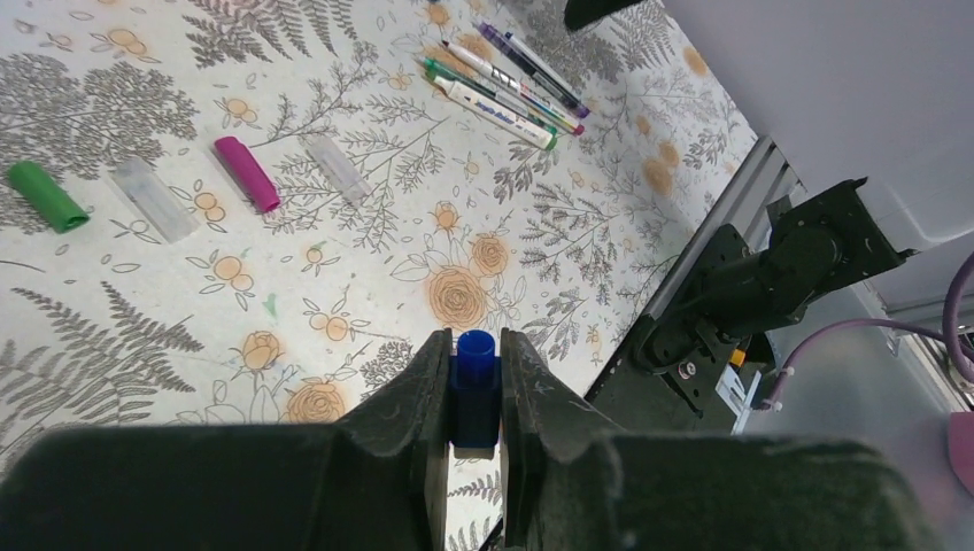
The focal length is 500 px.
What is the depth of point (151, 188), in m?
0.235
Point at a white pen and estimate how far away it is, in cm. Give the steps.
Pixel: (488, 109)
Endpoints: (433, 79), (553, 145)
Size in the image = √((553 − 433)² + (145 − 79)²) = 137 px
True size ≈ 10.3 cm
Distance = focal length × true size ÷ size in the image = 500 × 10.3 ÷ 137 = 37.6 cm
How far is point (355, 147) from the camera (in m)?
0.302
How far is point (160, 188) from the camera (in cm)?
23.7
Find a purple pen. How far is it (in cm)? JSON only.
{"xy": [563, 94], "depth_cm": 41.9}
